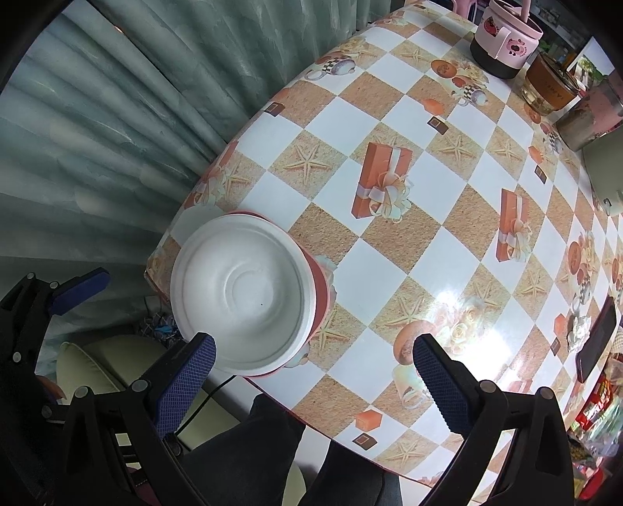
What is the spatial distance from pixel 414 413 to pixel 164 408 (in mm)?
224

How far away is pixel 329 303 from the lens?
0.206 metres

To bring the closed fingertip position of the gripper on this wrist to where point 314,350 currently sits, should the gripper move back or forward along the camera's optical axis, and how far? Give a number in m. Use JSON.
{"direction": "forward", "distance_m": 0.075}

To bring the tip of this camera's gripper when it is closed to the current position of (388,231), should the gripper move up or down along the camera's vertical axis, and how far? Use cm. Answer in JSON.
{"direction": "up", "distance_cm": 6.7}

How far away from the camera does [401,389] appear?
0.633 feet

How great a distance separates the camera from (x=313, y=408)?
0.655 ft

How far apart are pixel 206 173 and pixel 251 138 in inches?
2.43

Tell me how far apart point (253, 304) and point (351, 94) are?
0.798 feet

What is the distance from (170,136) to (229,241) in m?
0.619

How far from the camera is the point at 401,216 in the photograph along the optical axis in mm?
205

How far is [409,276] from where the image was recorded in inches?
7.88

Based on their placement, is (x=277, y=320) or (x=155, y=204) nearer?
(x=277, y=320)

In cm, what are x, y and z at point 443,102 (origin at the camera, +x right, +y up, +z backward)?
(15.7, 19.6, -20.7)

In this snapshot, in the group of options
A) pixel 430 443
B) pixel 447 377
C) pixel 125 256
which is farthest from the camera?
pixel 125 256

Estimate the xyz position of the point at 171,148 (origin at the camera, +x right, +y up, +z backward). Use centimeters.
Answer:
(-42.6, 35.1, -57.0)

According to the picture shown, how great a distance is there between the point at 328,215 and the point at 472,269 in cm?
14.8

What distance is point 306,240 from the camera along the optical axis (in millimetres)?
212

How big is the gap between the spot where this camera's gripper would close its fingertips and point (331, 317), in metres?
0.078

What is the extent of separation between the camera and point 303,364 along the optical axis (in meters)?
0.205

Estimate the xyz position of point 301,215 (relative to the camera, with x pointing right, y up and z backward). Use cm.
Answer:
(-1.0, 4.5, -21.4)

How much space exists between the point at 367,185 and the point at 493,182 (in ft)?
0.486

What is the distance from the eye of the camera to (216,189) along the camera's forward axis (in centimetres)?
22.4

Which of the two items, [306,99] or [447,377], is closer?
[447,377]

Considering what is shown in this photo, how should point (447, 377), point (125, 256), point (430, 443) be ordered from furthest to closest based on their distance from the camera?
point (125, 256)
point (430, 443)
point (447, 377)

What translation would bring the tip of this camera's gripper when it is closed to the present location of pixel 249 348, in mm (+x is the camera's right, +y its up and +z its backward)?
(-52, -31, -52)

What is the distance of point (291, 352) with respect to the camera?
153mm
